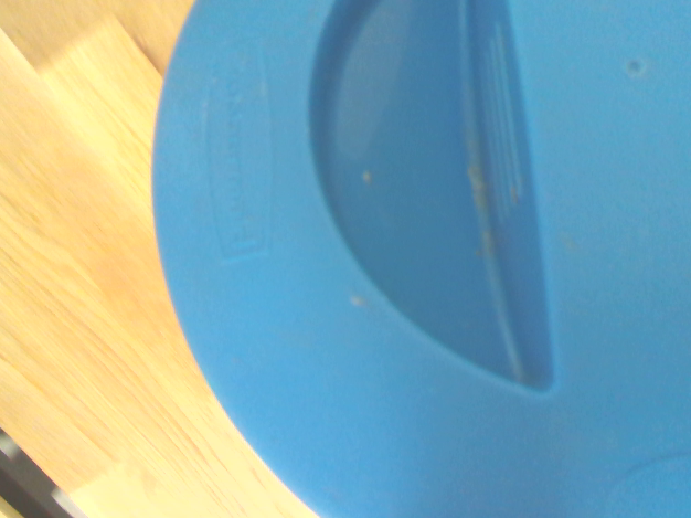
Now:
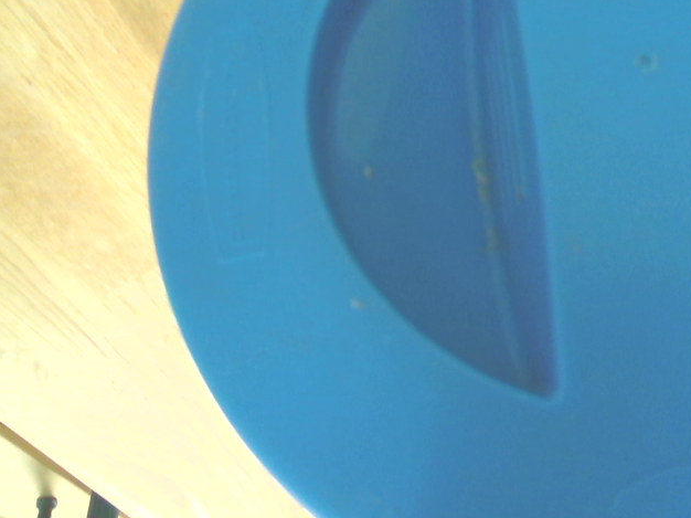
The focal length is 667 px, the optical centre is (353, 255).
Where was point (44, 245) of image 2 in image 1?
[159, 356]
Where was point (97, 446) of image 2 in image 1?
out of view
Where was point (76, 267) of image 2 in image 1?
[185, 377]
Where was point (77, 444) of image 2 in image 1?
out of view
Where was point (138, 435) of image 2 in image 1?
out of view
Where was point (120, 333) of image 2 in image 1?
[222, 445]
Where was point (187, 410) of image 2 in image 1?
out of view
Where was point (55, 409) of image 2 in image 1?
out of view
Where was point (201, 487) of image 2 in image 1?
out of view
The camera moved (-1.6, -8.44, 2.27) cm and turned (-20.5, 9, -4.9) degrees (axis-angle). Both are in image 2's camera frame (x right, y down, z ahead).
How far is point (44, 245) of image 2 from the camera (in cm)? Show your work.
Same point in image 1: (159, 356)
Lens distortion: small
With the camera's turn undone = (159, 356) rotated by (20.5, -9, 4.9) degrees = (36, 90)
Shift in y = 90 − 245 = -155 px
Pixels from centre = 90 − 255 = -165 px
Depth = (focal length × move down − pixels from centre × move ahead) ÷ shift = (667 × (-8.44) − (-165) × 2.27) ÷ (-155) = (-5629.48 − (-374.55)) ÷ (-155) = -5254.93 ÷ (-155) = 33.9 cm
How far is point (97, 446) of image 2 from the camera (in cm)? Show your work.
Same point in image 1: out of view, so can't triangulate
Depth by eye ≈ 42.5 cm
